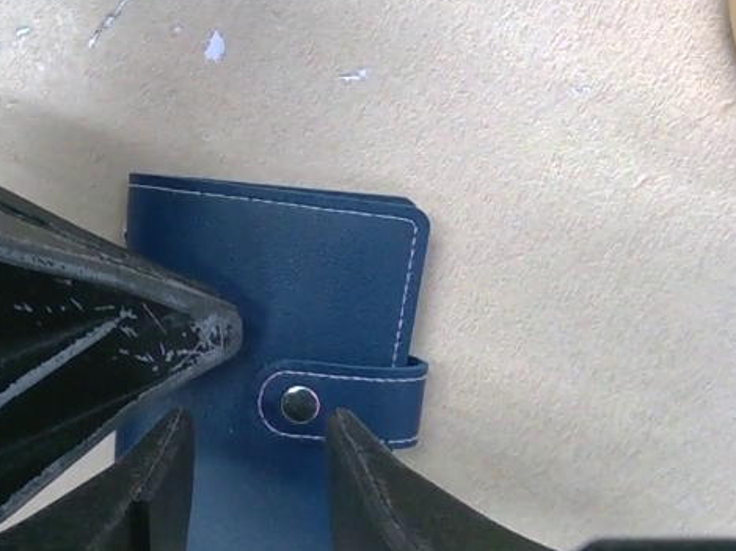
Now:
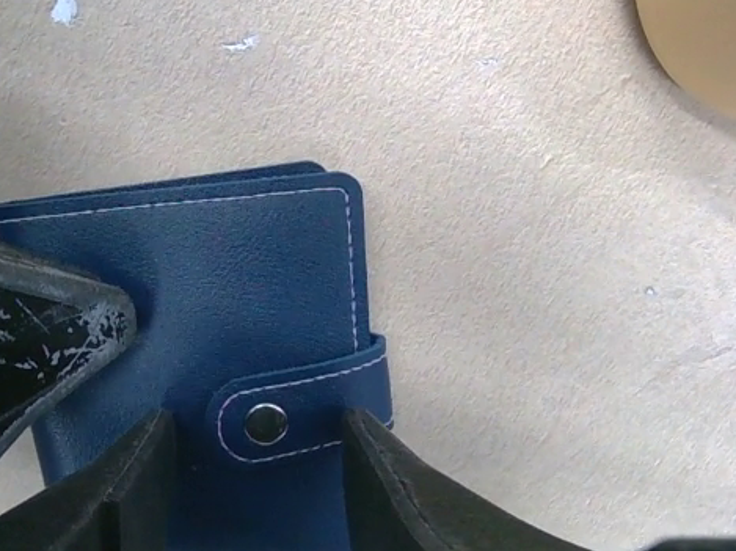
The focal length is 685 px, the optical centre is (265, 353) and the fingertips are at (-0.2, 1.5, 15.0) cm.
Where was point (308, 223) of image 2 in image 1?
[377, 244]
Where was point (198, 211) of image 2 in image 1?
[288, 212]
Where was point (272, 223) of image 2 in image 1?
[347, 237]
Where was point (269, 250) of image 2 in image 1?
[339, 259]
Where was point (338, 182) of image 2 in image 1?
[409, 214]
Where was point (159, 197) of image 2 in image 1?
[258, 194]
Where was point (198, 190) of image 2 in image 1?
[292, 196]
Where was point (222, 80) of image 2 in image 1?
[337, 105]
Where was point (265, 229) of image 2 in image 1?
[340, 241]
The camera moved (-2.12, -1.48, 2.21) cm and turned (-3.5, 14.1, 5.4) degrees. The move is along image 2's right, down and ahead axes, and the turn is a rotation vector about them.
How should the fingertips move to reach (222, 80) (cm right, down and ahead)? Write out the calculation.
In image 1: (337, 105)
Lens distortion: small
Without the rotation = (337, 105) rotated by (3.5, -14.1, -5.4) degrees = (141, 56)
Shift in x = 141 - 222 = -81 px
Pixels from centre = 141 - 265 = -124 px
Depth = (focal length * move right - pixels from centre * move ahead) / shift = (685 * (-2.12) - (-124) * 2.21) / (-81) = (-1452.2 - (-274.04)) / (-81) = -1178.16 / (-81) = 14.5 cm
Right of the camera = (x - centre x) * depth / focal length = (222 - 265) * 14.5 / 685 = -0.9 cm
Down from the camera = (y - centre y) * depth / focal length = (80 - 353) * 14.5 / 685 = -5.8 cm
Offset = (right, down, depth) - fingertips = (-0.9, -5.8, 14.5) - (-0.2, 1.5, 15.0) = (-0.7, -7.3, -0.5) cm
Between the fingers? no
